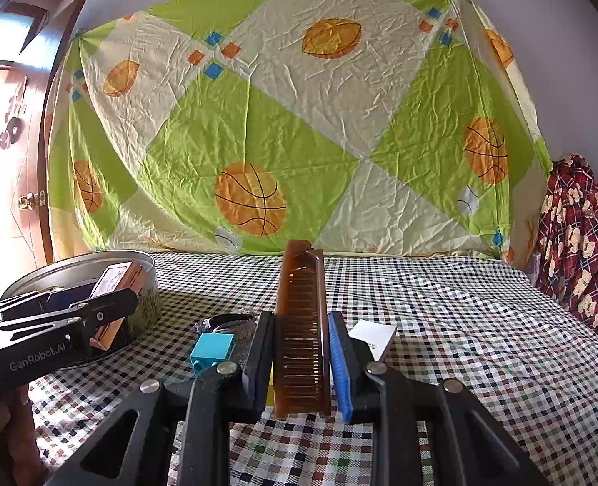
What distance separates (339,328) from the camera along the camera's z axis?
9.9 cm

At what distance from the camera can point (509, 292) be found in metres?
0.328

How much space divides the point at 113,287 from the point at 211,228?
0.425m

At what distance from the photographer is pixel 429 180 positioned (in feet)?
1.575

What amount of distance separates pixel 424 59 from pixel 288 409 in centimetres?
65.2

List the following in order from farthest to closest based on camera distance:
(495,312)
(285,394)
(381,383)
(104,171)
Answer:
(104,171) > (495,312) > (285,394) > (381,383)

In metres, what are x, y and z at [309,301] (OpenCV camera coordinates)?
(0.005, 0.028, 0.120)

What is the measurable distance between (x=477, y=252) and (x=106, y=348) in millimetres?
648

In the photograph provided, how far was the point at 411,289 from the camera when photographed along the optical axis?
37.5cm

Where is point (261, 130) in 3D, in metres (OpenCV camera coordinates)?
(-0.076, -0.231, 0.486)

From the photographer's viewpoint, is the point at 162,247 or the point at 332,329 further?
the point at 162,247

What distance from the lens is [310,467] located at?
11.1 centimetres

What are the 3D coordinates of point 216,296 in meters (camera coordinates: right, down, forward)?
(-0.124, 0.079, 0.366)

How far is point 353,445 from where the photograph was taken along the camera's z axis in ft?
0.412

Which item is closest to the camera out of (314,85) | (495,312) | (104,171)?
(495,312)

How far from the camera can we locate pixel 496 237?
0.463 m

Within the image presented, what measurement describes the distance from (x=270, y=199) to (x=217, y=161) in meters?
0.142

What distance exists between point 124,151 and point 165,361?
0.568 meters

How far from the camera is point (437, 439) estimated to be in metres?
0.047

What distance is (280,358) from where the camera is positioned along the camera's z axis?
0.332ft

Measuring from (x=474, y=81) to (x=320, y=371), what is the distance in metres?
0.679

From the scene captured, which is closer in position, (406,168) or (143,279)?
(143,279)

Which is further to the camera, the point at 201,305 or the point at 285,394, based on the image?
the point at 201,305
